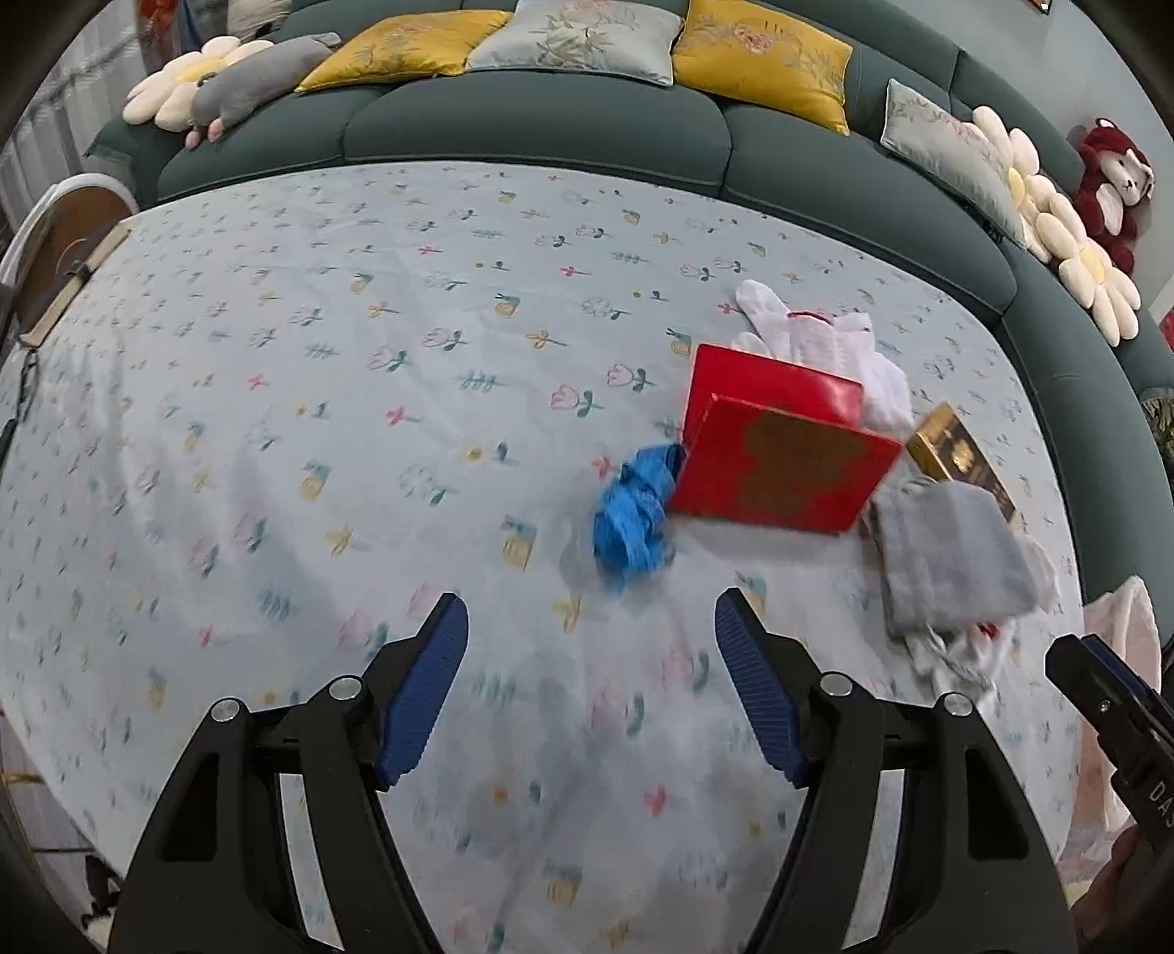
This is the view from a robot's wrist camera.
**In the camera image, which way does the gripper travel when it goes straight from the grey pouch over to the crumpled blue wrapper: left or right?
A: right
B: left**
B: left

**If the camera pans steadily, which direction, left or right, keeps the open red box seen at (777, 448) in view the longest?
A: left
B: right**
B: right

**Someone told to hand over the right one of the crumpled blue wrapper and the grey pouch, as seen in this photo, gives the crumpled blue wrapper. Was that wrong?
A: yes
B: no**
A: yes

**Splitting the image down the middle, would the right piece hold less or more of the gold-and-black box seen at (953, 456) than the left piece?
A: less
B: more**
B: more

